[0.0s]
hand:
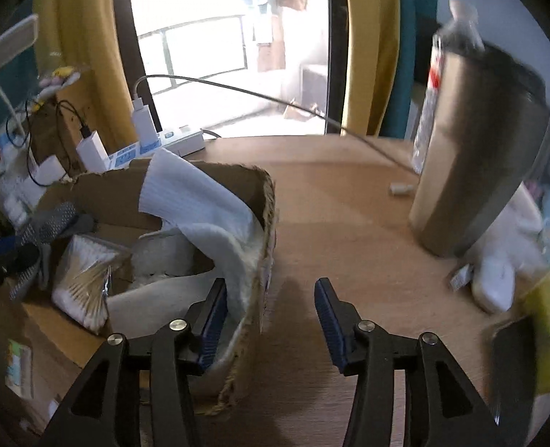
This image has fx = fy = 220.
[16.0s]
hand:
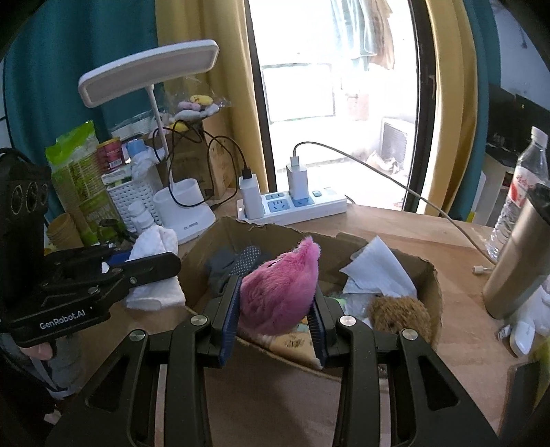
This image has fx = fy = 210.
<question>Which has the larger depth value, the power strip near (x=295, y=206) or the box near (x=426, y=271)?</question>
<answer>power strip</answer>
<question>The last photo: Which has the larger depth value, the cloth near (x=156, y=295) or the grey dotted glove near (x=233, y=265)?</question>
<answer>grey dotted glove</answer>
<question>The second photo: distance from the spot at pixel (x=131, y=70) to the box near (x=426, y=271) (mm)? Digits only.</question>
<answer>354</answer>
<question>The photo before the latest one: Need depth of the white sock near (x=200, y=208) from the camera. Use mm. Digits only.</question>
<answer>132</answer>
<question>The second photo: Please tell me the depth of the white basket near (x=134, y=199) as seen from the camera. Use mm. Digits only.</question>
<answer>350</answer>
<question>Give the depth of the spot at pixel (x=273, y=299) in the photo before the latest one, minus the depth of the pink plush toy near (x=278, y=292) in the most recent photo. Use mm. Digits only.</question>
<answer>63</answer>
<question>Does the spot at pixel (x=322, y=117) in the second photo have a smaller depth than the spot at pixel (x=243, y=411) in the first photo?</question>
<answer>No.</answer>
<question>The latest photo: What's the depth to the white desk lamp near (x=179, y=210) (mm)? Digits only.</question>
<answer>360</answer>
